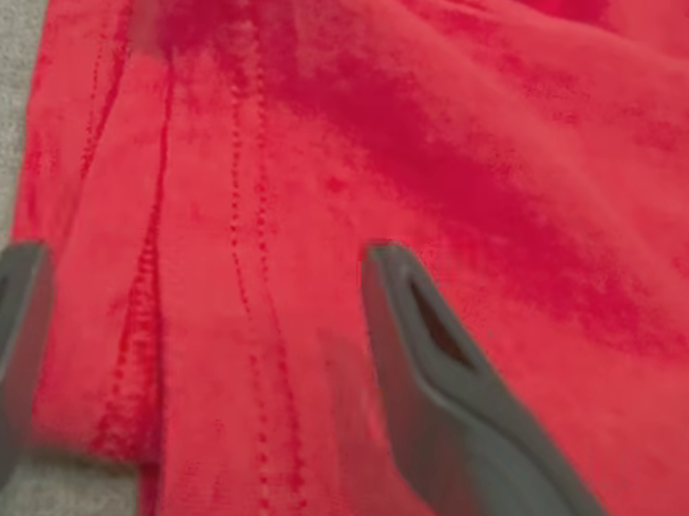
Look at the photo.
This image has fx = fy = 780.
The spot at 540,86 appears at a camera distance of 6 in.
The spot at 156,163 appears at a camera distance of 5 in.
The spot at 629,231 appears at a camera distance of 6 in.
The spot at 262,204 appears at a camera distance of 5 in.
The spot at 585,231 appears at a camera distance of 5 in.
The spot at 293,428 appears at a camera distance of 4 in.
